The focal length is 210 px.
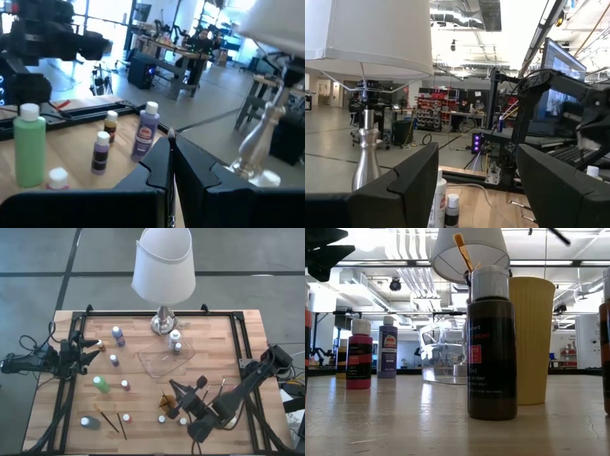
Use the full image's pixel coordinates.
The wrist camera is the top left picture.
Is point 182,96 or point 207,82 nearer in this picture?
point 182,96

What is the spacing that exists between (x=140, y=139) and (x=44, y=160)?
214 millimetres

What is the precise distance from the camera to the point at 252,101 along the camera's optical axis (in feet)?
9.287

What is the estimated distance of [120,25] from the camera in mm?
4130

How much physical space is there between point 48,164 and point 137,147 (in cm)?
20.6

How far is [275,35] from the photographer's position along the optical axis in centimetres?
32.8

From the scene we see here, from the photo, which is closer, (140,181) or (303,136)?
(140,181)

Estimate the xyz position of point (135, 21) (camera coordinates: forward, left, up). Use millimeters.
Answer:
(4053, 330, 1832)

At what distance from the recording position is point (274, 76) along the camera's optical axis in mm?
2851

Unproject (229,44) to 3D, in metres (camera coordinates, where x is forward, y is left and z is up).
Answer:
(4.773, -1.788, 1.625)

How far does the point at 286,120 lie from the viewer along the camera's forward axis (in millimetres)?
2518

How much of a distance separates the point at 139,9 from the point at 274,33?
13.681 feet

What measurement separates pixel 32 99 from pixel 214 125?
2773 millimetres

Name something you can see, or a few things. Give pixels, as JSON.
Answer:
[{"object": "thin brush", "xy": [172, 166]}]

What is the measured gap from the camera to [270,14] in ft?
1.123

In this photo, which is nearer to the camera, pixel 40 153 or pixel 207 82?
pixel 40 153

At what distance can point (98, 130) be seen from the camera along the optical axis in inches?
25.03

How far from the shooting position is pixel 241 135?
114.65 inches
